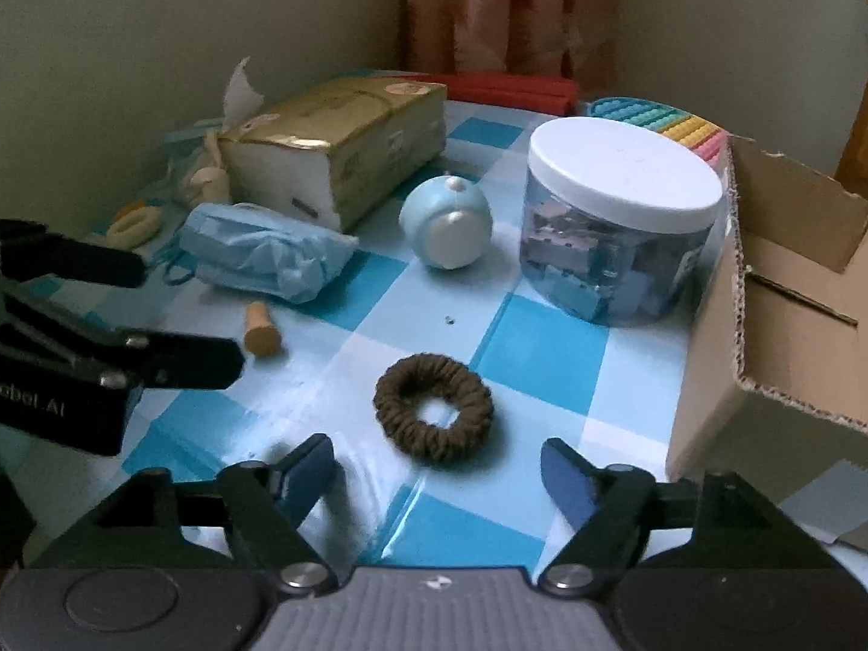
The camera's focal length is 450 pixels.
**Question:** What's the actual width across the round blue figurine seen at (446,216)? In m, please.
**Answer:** 0.043m.

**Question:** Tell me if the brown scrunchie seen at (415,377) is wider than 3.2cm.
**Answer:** Yep.

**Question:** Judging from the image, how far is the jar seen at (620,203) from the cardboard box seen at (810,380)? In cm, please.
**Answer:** 15.2cm.

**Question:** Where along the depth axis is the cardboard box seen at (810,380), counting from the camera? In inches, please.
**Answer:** 7.2in.

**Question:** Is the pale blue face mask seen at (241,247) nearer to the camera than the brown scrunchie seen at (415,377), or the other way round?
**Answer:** The brown scrunchie.

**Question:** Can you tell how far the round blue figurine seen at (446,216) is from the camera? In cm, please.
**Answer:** 20.7cm.

